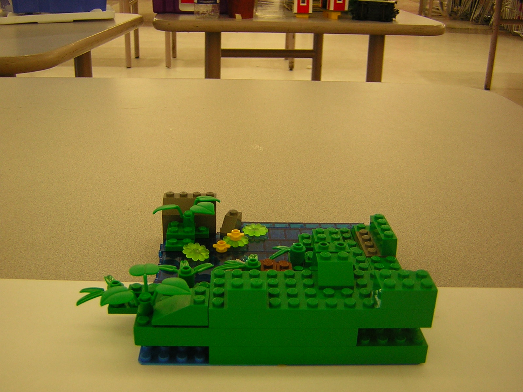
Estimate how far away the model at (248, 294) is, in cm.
31.5
